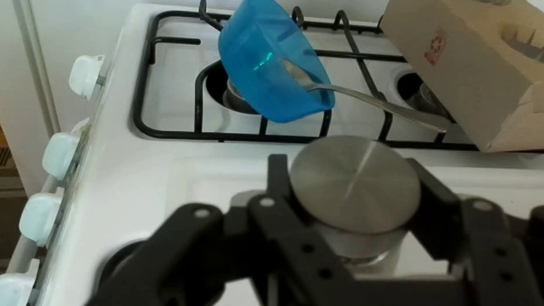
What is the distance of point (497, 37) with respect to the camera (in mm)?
360

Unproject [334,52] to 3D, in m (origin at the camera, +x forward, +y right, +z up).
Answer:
(0.452, 0.067, 0.108)

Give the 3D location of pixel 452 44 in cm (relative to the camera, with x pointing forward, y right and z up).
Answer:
(39.1, 16.6, 10.0)

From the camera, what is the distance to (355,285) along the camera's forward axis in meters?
0.085

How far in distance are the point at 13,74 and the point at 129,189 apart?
1.506ft

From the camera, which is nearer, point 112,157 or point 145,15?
point 112,157

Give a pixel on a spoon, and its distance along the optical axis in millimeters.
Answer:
(387,105), 387 millimeters

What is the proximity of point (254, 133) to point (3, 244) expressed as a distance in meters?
1.324

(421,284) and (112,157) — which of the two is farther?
(112,157)

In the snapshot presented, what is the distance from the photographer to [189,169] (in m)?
0.284

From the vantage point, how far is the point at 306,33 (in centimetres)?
55.0

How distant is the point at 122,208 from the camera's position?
301mm

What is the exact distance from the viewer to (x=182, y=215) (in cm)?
11.7

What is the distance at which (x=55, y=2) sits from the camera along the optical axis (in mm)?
571

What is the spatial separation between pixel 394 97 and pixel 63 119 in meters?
0.539

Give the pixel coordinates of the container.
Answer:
(355, 183)

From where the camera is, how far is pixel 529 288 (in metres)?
0.086

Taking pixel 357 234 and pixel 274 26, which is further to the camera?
pixel 274 26

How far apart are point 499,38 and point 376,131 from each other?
0.130 meters
